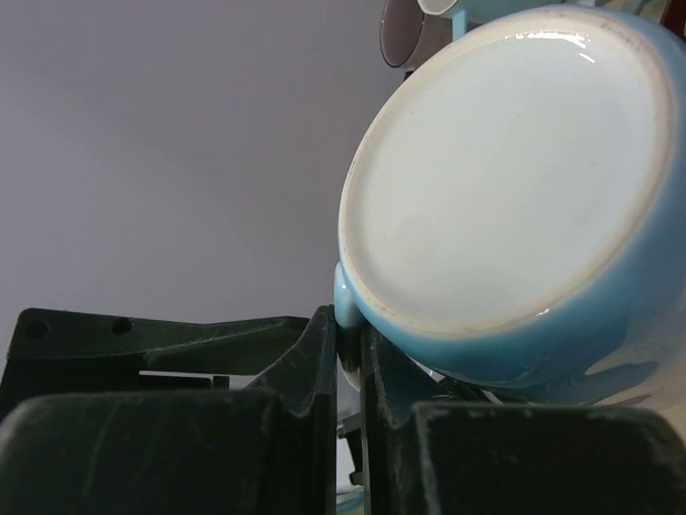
the spot at (571, 61) observed depth (centimetres): 7.7
distance to the spot at (194, 325) minus distance to the spot at (484, 121) (centimetres): 9.2
estimated 3D distance, the spot at (200, 212) to the spot at (505, 173) (centimetres): 56.2
